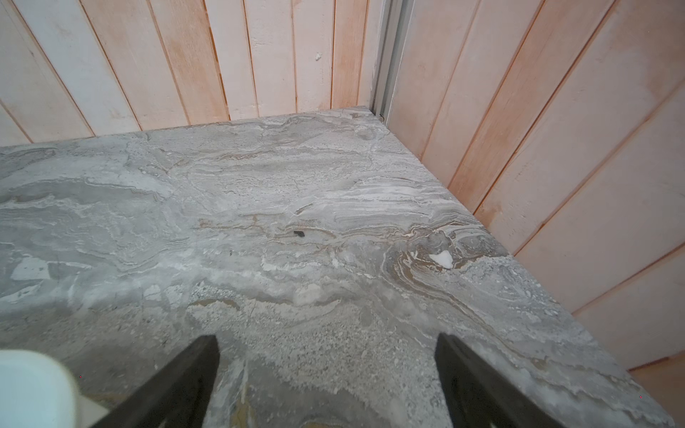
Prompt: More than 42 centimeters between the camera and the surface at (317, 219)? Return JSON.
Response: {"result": false}

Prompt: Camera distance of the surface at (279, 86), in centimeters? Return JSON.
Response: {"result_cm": 40.9}

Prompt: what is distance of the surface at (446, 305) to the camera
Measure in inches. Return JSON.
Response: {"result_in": 8.0}

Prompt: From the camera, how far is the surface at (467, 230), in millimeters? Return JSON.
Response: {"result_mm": 260}

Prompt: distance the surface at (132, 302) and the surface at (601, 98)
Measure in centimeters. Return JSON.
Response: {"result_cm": 41.8}

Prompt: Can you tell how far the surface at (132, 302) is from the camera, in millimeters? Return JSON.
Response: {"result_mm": 192}

